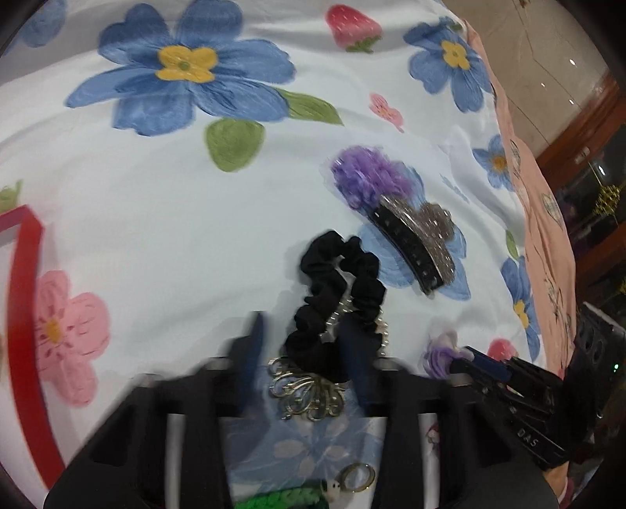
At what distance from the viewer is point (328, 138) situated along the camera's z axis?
230 mm

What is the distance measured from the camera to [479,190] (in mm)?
364

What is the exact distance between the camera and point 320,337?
0.119 meters

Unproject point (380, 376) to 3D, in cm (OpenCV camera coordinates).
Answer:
(2.6, 4.0, 7.0)

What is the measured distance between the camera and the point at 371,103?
1.065 ft

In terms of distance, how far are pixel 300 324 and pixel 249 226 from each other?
0.072m

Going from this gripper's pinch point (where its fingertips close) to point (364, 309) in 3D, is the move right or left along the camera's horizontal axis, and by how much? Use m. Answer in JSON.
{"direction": "right", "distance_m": 0.037}

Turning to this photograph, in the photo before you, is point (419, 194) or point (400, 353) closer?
point (400, 353)

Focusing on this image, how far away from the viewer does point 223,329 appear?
0.402 ft

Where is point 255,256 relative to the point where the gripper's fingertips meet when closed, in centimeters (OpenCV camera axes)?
(-2.8, -3.5, 1.7)

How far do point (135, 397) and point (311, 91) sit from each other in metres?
0.345

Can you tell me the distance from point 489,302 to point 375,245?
0.185m

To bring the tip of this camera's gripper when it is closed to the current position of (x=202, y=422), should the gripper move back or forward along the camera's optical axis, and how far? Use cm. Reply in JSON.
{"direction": "back", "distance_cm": 8.0}

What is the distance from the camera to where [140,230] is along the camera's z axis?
12.4 cm

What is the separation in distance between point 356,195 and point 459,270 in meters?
0.139

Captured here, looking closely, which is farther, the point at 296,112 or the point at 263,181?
the point at 296,112

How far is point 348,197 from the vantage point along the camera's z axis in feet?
0.672

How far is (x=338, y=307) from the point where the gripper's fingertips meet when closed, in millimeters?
23

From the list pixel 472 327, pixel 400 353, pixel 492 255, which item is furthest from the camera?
pixel 492 255

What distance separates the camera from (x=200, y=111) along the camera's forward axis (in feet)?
0.592

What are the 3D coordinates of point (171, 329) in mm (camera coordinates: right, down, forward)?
(-70, 38, 112)

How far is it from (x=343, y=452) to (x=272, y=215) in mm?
164

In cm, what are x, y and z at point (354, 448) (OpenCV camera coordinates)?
(3.3, 11.9, 11.4)

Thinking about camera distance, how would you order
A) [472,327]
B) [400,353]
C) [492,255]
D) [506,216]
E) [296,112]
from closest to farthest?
1. [400,353]
2. [472,327]
3. [296,112]
4. [492,255]
5. [506,216]

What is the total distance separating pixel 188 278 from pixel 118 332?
53 mm

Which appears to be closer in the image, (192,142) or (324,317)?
(324,317)

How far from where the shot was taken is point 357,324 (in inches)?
4.29
